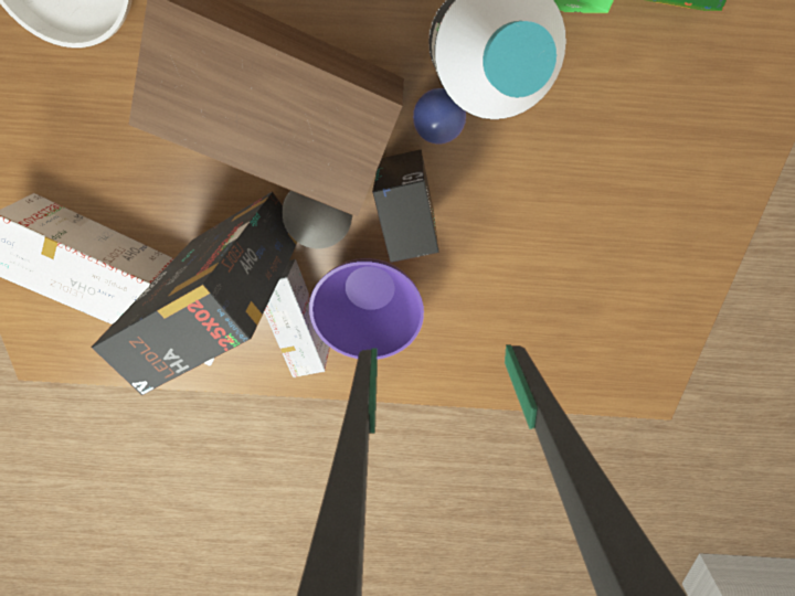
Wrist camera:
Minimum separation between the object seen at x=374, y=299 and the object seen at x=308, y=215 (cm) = 1.7
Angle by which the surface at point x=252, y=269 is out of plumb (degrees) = 0
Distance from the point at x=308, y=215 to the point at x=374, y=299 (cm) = 12.3
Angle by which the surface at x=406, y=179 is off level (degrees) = 89
